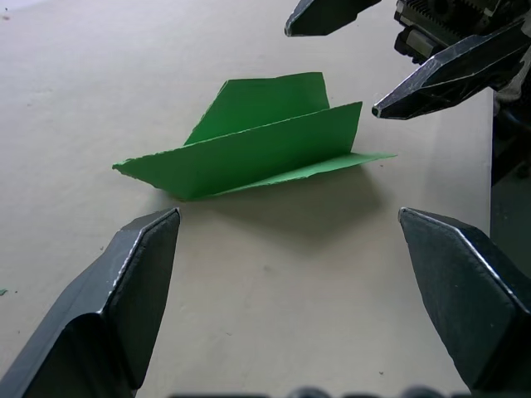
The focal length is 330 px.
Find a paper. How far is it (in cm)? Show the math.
Position in the image: (268, 132)
Edge pixels: (236, 81), (257, 186)
Apparent span = √((257 - 236)² + (186 - 81)²) = 107 px
Actual span ≈ 5.6 cm
Distance = focal length · actual span / apparent span = 330 · 5.6 / 107 = 17.3 cm
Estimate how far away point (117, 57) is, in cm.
20.6
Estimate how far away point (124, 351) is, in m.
0.062
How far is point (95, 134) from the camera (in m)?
0.166
